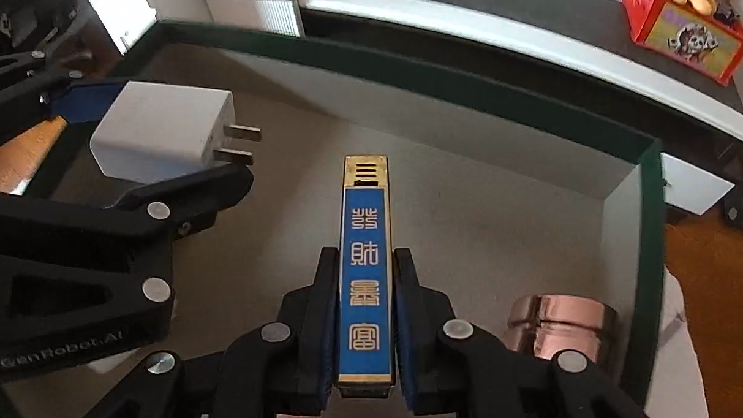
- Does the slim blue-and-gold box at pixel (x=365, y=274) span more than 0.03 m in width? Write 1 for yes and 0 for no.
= 0
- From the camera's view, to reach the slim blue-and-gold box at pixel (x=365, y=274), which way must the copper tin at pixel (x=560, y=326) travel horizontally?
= left
